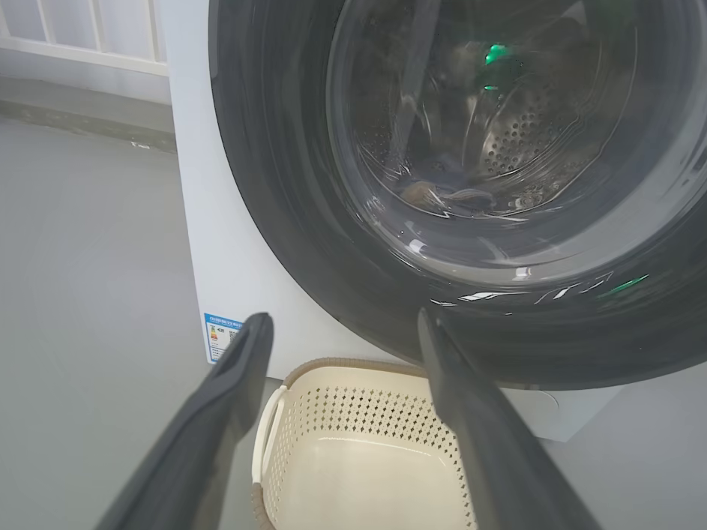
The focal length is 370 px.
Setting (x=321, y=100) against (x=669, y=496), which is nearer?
(x=321, y=100)

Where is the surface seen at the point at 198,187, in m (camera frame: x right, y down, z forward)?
(-0.159, -0.079, 0.373)

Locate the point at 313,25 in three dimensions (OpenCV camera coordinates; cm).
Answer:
(-3.0, -18.3, 27.0)

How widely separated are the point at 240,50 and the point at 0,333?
2.022ft

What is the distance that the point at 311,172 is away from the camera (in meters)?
0.328

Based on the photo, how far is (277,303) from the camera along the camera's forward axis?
45.3 cm

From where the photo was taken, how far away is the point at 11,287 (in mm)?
626

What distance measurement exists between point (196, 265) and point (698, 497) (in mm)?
770

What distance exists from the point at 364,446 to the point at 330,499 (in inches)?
3.27

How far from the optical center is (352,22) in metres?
0.276

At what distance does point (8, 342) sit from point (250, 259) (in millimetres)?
453

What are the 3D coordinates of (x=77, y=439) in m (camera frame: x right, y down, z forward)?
(-0.355, 0.226, 0.465)

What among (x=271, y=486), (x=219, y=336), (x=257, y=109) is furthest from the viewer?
(x=219, y=336)

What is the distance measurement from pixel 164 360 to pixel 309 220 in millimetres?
391

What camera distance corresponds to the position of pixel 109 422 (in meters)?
0.488

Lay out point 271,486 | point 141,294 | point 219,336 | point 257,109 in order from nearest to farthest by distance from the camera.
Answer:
point 257,109 < point 271,486 < point 219,336 < point 141,294

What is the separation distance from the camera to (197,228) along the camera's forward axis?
0.403 meters

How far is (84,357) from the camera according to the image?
554 millimetres

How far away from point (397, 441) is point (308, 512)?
14.9 cm

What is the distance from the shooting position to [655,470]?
1.744 ft

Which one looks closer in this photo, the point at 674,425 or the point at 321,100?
the point at 321,100

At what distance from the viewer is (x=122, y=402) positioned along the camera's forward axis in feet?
1.677

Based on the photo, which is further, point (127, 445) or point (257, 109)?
point (127, 445)
